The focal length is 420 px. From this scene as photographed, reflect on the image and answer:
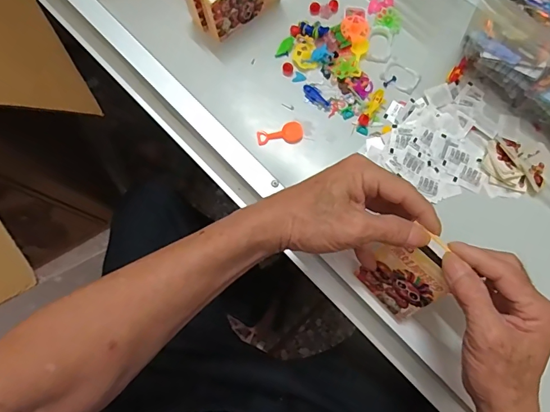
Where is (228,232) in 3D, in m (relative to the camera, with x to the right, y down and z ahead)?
(-0.034, 0.020, 0.320)

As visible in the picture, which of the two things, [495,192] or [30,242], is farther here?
[30,242]

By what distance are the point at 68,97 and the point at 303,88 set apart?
41.8 centimetres

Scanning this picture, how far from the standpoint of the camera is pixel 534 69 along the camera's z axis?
15.36 inches

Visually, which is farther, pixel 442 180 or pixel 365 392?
pixel 365 392

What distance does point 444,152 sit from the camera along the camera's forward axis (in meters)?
0.439

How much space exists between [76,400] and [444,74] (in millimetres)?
461

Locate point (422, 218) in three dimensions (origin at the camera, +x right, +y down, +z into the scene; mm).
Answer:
(119, 10, 322)

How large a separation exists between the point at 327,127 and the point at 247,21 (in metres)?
0.158

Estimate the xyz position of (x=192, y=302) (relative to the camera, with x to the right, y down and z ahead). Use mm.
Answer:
(-60, 72, 321)

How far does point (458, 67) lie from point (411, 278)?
25.6cm

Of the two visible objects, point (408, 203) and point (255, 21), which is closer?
point (408, 203)

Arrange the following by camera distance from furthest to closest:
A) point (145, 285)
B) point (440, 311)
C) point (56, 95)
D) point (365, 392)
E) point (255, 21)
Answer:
point (56, 95) → point (365, 392) → point (255, 21) → point (440, 311) → point (145, 285)

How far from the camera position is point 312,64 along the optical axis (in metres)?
0.471

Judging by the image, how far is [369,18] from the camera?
1.595 ft

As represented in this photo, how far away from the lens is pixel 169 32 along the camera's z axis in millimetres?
499

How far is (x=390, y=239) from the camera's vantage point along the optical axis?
31.6cm

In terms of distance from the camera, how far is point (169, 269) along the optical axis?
12.20 inches

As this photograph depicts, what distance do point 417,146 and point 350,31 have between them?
0.154 metres

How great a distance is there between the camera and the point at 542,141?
43.8cm

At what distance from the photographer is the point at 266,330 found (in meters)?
1.006

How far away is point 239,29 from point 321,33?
0.094m

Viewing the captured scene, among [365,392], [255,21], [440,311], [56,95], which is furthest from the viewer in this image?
[56,95]
